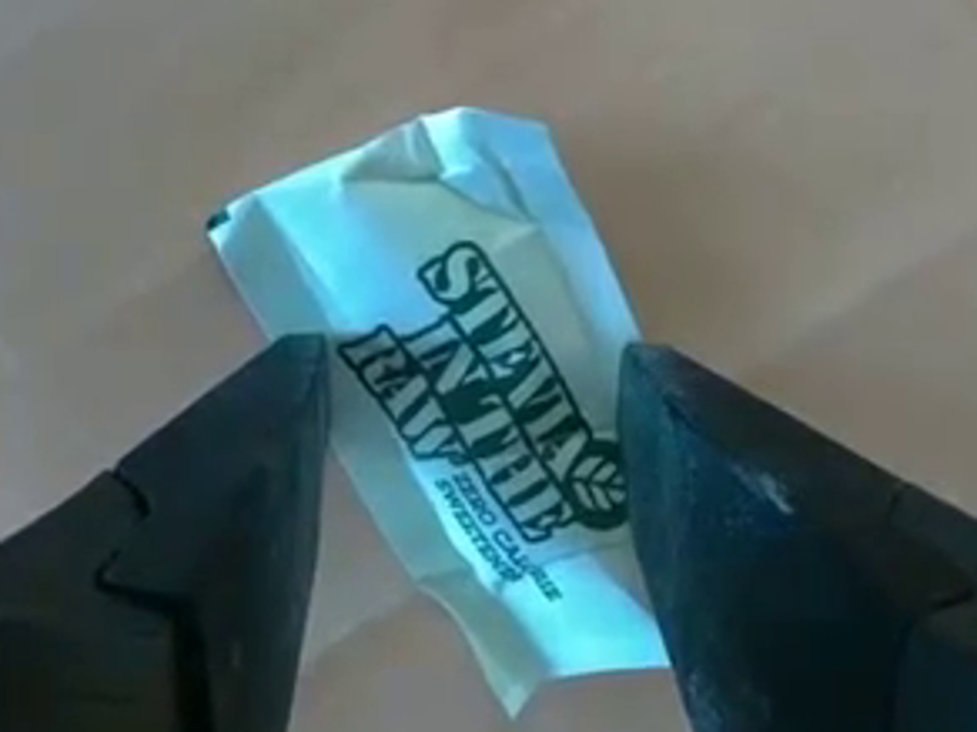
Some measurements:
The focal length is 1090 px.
> check: width of the pale green-and-white packet at (419, 252) < 4 centimetres?
Yes
> Please tell me the depth of the pale green-and-white packet at (419, 252) as seen from the camera.
About 9.9 centimetres
